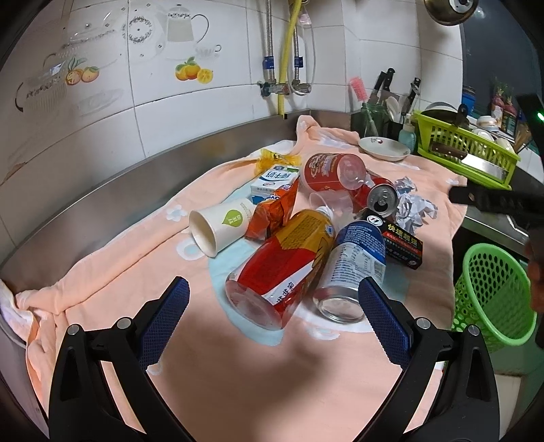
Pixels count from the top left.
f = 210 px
Prompt: Can you confirm whether the paper cup at x=221, y=228 is narrower than 3 centimetres?
Response: no

Prompt: In the frame, which way do you look from the blue can at x=354, y=269 to find the red can at x=381, y=201: down or up?
Response: up

Prompt: The peach towel at x=238, y=374 is where the blue can at x=354, y=269 has to end up. Which way does it move, left or right?
Response: left

Prompt: For the orange wrapper at x=272, y=218 to reach the peach towel at x=238, y=374, which depth direction relative to the camera is needed: farther or closer?
Response: closer

Prompt: Find the red can at x=381, y=201 in the image. Is the orange wrapper at x=272, y=218 to the right or left of it?
Response: left

